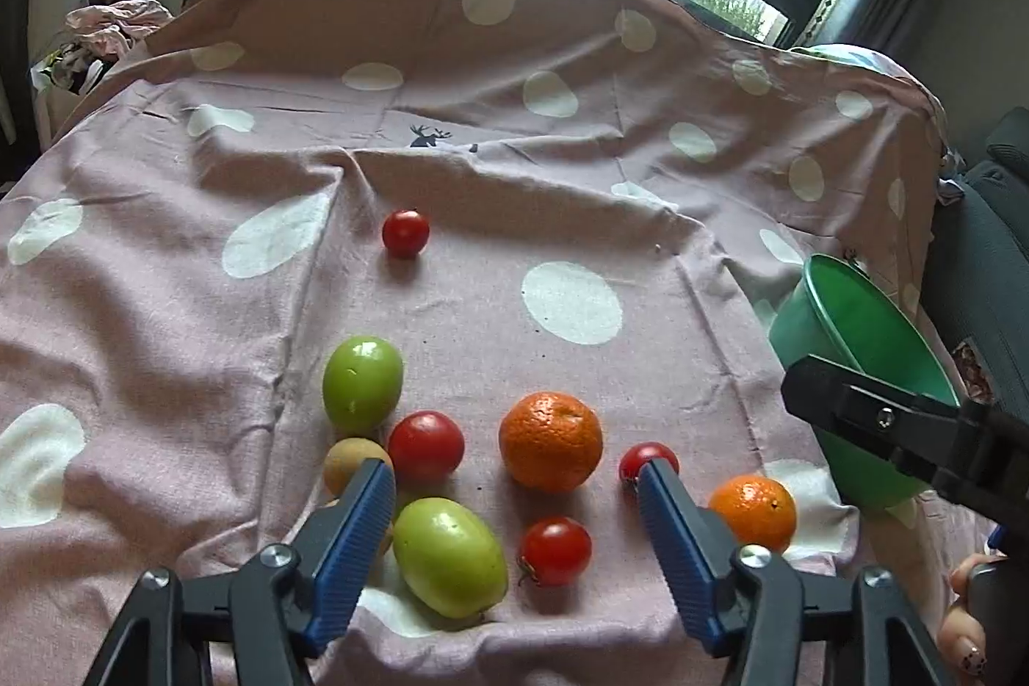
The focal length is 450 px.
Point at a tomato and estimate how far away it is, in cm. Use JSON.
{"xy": [556, 546], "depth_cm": 15.1}
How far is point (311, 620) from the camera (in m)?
0.06
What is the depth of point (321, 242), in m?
0.21
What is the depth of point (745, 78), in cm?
50.9
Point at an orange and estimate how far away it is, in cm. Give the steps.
Location: (551, 440)
Opposite edges: (499, 442), (602, 442)
Apparent size = 602 - 499 = 103 px
True size ≈ 4.1 cm
Depth = focal length · true size / apparent size = 450 · 4.1 / 103 = 17.9 cm
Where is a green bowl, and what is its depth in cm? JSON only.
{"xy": [829, 320], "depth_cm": 21.4}
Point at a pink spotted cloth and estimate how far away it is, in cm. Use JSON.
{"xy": [625, 178], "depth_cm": 41.2}
